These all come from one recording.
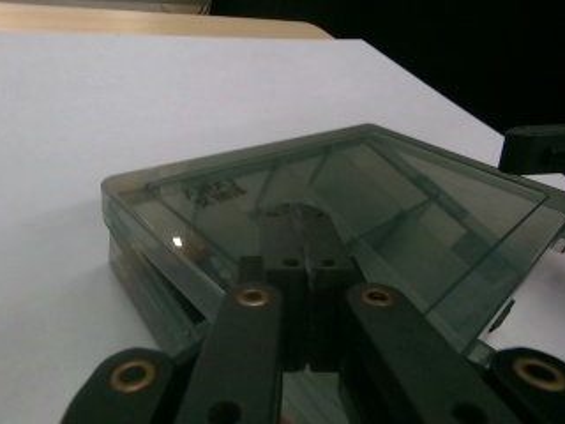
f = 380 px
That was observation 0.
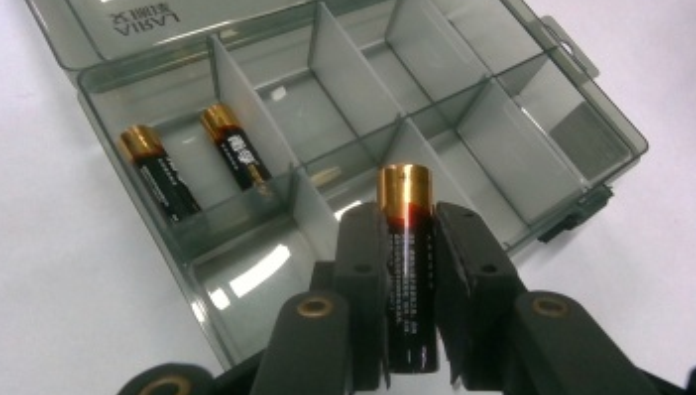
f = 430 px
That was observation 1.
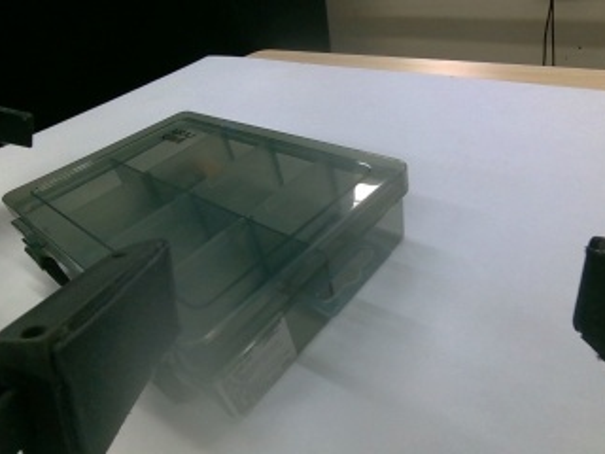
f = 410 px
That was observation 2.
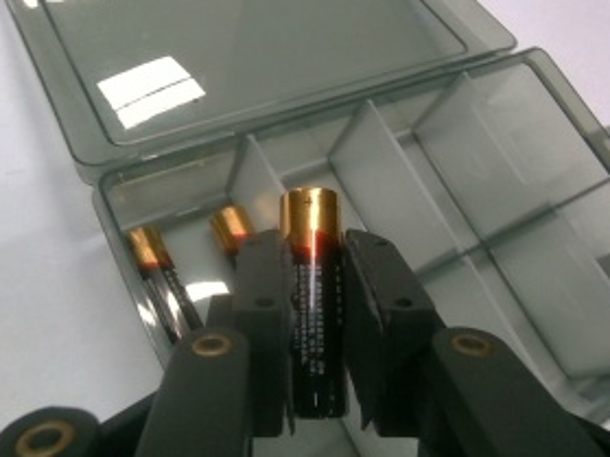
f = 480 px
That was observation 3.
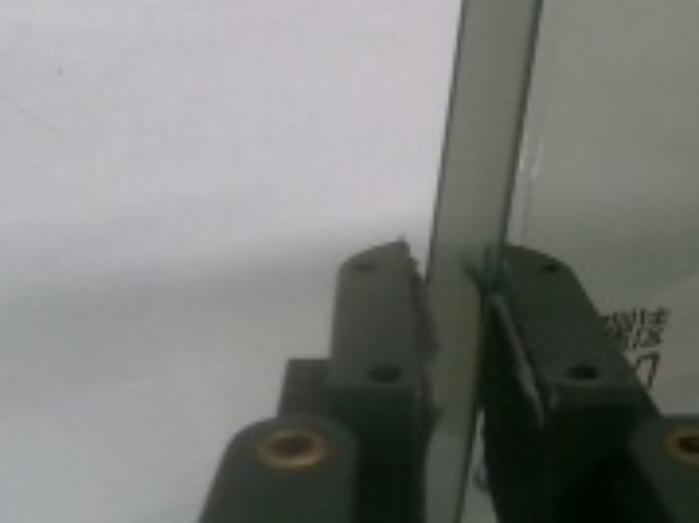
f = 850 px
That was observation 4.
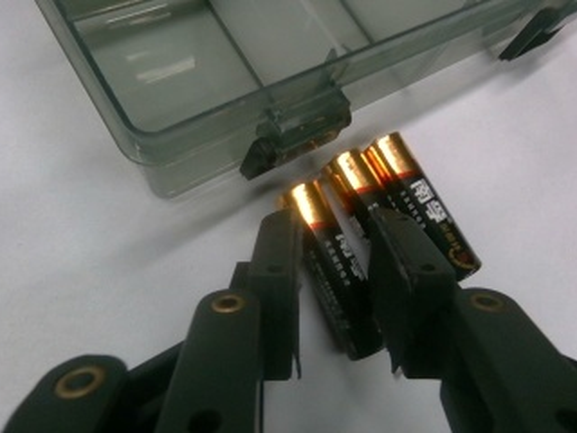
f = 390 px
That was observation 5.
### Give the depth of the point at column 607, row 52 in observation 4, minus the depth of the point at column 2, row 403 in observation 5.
1.3 in.

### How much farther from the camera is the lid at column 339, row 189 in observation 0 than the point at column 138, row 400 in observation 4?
2.9 in.

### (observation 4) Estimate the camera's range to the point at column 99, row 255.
6.1 in.

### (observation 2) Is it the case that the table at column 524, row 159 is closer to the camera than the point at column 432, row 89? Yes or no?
Yes.

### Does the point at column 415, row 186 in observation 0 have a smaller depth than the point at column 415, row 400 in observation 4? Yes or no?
No.

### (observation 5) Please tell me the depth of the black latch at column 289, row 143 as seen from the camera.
3.7 in.

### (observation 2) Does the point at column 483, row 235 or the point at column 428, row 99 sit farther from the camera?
The point at column 428, row 99.

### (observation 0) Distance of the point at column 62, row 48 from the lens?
11.3 in.

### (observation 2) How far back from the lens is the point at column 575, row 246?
7.6 in.

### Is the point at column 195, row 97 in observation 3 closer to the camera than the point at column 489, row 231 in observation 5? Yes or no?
No.

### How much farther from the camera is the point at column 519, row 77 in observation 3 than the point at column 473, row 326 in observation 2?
1.9 in.

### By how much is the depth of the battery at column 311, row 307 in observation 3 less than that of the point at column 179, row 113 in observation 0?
7.5 in.

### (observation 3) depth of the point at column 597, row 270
6.9 in.

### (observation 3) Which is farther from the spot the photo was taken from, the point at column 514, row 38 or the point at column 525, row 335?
The point at column 514, row 38.

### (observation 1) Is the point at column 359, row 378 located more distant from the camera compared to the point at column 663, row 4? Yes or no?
No.

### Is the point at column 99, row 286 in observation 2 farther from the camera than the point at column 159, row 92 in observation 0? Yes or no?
No.

